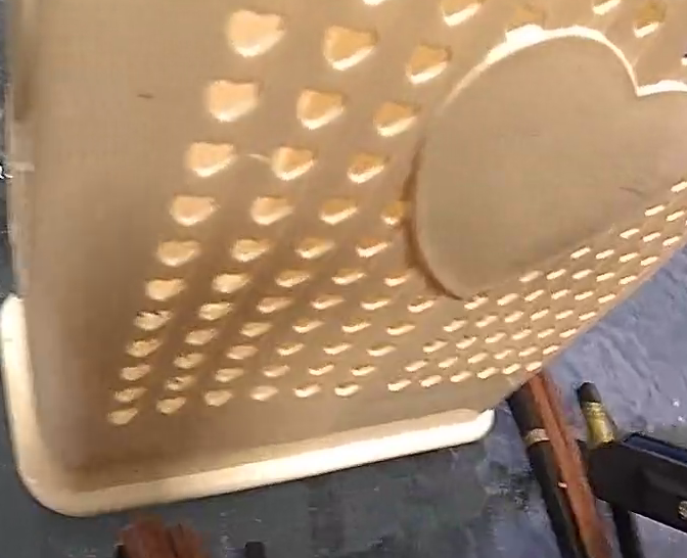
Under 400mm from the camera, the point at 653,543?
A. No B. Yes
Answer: B.
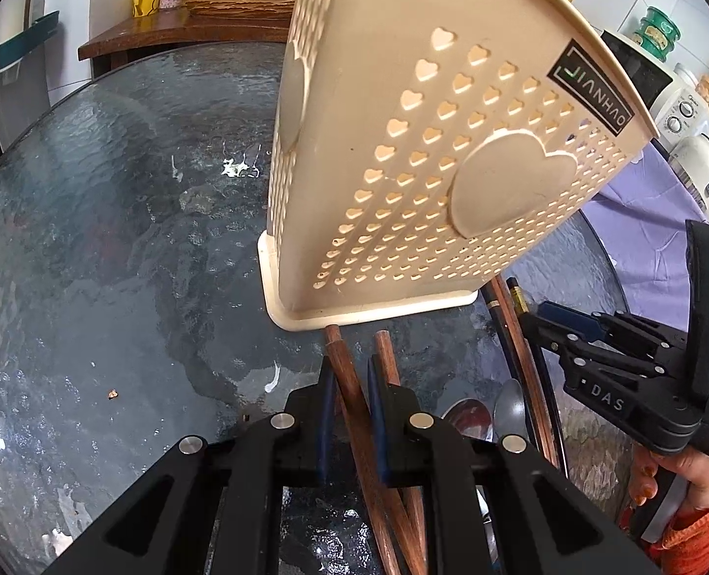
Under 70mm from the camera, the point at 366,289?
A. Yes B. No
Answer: B.
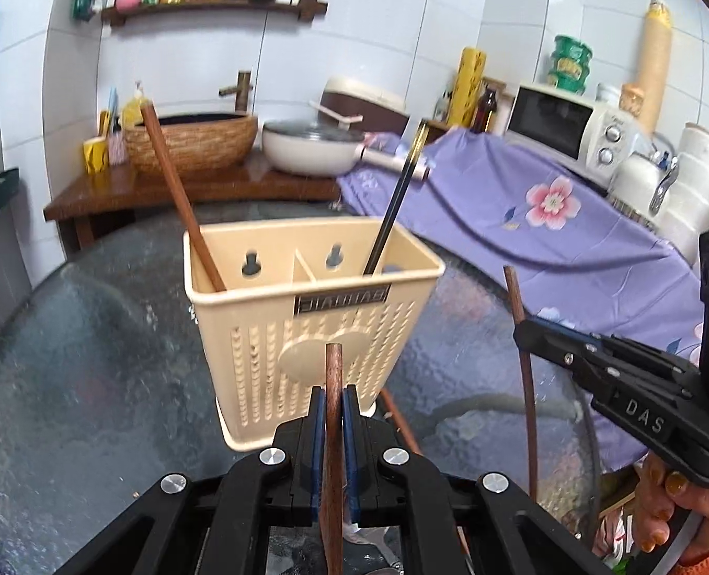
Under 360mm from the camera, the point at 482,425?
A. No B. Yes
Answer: B.
